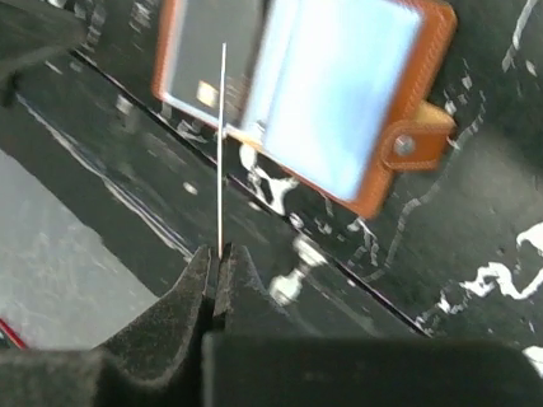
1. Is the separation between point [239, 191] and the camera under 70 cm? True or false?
true
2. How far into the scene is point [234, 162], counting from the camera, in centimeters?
about 32.7 cm
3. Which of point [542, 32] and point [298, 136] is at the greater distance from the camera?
point [298, 136]
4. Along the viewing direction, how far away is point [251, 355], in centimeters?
about 3.4 cm
